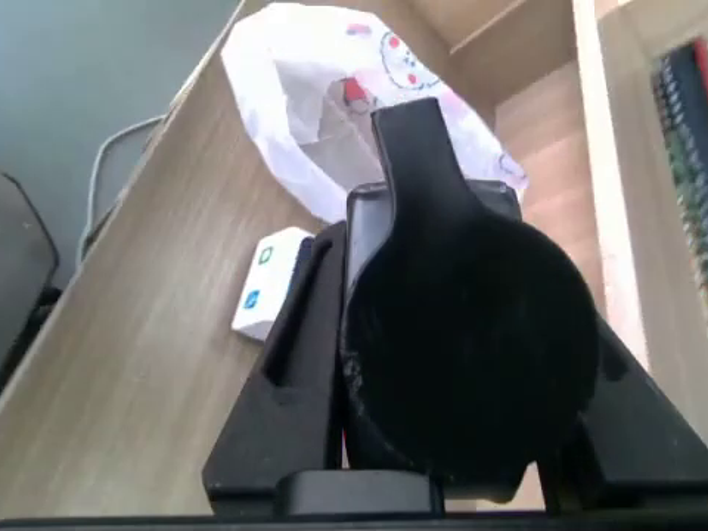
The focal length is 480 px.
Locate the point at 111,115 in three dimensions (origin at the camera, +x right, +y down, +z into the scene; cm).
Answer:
(-56.5, -35.0, 114.5)

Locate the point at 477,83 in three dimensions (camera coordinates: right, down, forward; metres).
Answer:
(0.229, -0.338, 0.875)

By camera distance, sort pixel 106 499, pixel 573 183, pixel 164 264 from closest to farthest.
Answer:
pixel 106 499, pixel 164 264, pixel 573 183

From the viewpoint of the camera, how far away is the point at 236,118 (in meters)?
0.486

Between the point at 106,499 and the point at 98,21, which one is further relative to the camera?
the point at 98,21

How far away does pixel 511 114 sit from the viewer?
2.868 feet

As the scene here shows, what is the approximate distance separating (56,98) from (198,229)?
88.9 cm

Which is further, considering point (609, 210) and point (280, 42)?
point (280, 42)

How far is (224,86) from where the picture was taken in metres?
0.486

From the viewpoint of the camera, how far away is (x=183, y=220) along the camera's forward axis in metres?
0.415

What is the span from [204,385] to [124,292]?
9.5 cm

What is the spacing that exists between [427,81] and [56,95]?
91.8 centimetres

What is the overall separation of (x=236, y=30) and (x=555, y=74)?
59.0 cm

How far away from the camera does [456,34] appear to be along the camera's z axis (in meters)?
0.835

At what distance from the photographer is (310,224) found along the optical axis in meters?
0.521

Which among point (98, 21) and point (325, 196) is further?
point (98, 21)

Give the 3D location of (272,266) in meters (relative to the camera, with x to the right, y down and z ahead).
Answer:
(-0.070, 0.001, 0.418)

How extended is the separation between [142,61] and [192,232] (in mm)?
1036

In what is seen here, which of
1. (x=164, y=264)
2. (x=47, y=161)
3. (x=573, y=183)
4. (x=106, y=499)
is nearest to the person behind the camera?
(x=106, y=499)

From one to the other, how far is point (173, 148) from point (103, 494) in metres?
0.274

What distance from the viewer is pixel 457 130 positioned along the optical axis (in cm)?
55.4

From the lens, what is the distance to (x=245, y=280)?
442 mm

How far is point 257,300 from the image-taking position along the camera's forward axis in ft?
1.335
